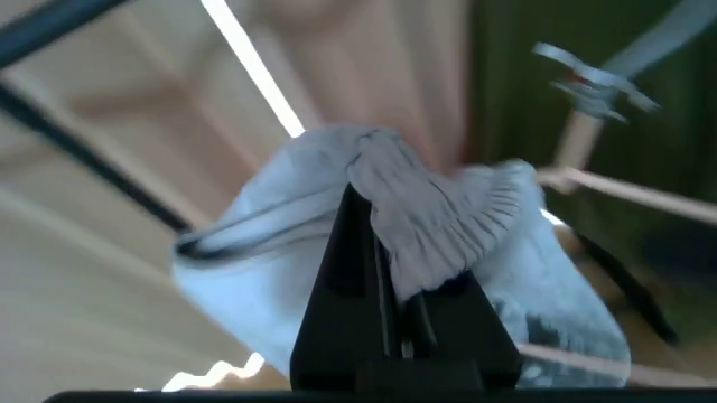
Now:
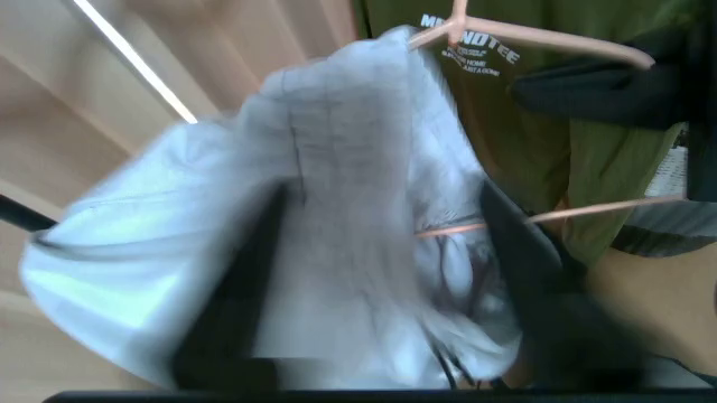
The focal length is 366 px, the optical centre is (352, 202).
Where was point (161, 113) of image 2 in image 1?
[265, 112]
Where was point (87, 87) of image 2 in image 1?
[207, 82]
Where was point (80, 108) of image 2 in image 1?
[197, 98]
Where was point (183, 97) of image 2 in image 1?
[287, 100]
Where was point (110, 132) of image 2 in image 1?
[217, 122]
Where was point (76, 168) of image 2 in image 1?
[185, 151]
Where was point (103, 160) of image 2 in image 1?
[207, 146]
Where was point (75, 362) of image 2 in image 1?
[153, 315]
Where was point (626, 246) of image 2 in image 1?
out of view
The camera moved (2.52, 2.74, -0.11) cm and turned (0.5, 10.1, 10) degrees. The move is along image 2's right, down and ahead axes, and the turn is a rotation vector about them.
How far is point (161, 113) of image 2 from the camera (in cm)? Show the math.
In image 1: (265, 112)
Lens distortion: small
Corrected for the turn = (265, 112) rotated by (-0.5, -10.1, -10) degrees = (178, 133)
Parallax in y = 133 - 113 = 20 px
Pixels from centre = 133 - 202 = -69 px
Depth = (focal length · move down - pixels from centre · move ahead) / parallax = (366 · 2.74 - (-69) · (-0.11)) / 20 = (1002.84 - 7.59) / 20 = 995.25 / 20 = 49.8 cm
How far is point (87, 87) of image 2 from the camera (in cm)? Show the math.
In image 1: (207, 82)
Lens distortion: small
Corrected for the turn = (207, 82) rotated by (-0.5, -10.1, -10) degrees = (106, 109)
Parallax in y = 109 - 87 = 22 px
Pixels from centre = 109 - 202 = -93 px
Depth = (focal length · move down - pixels from centre · move ahead) / parallax = (366 · 2.74 - (-93) · (-0.11)) / 22 = (1002.84 - 10.23) / 22 = 992.61 / 22 = 45.1 cm
